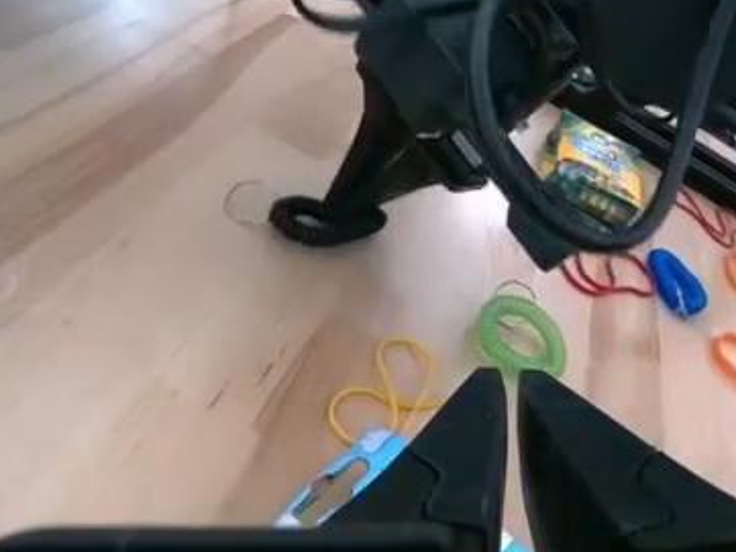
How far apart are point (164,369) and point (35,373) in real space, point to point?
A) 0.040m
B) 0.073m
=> A
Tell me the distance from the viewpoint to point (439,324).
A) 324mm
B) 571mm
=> A
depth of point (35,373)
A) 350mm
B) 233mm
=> B
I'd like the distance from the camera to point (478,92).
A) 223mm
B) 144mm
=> A
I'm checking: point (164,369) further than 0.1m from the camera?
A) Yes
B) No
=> A
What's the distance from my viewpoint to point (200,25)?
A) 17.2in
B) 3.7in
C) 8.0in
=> A
